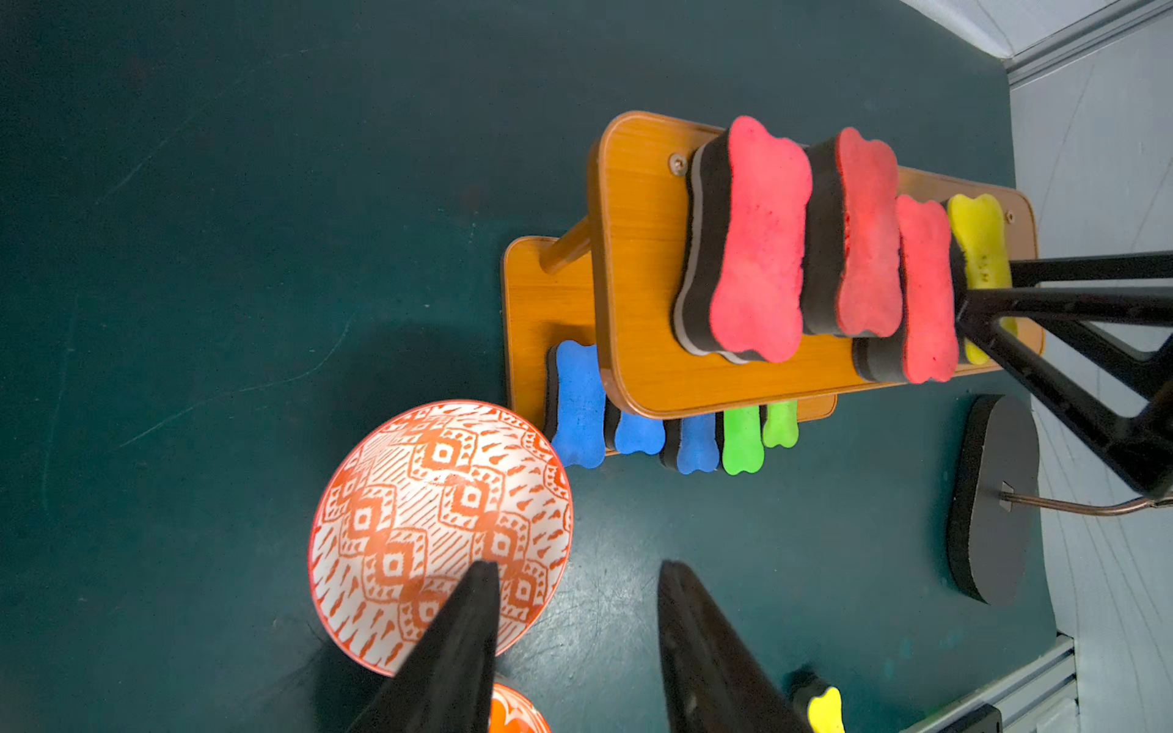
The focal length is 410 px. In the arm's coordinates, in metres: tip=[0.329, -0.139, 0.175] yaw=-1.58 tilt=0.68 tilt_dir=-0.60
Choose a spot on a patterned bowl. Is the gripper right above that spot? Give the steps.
Patterned bowl: at (449, 490)
Going straight down, the gripper lands at: (471, 473)
Gap right in the picture ≈ -0.011 m
Gap up in the picture ≈ -0.008 m
Picture right, in the arm's axes = (cos(yaw), sin(yaw)) = (cos(-1.58), sin(-1.58)) = (-0.009, -1.000)
Picture up, in the arm's axes = (-sin(yaw), cos(yaw)) = (1.000, -0.009)
Move = gap right · picture right + gap up · picture up = -0.011 · (-0.009, -1.000) + (-0.008) · (1.000, -0.009) = (-0.008, 0.011) m
New position = tip + move = (0.329, -0.139) + (-0.008, 0.011) = (0.321, -0.128) m
Distance to move = √((-0.008)² + 0.011²) = 0.014 m
Lined up (within 0.02 m)? 0.014 < 0.02, so yes
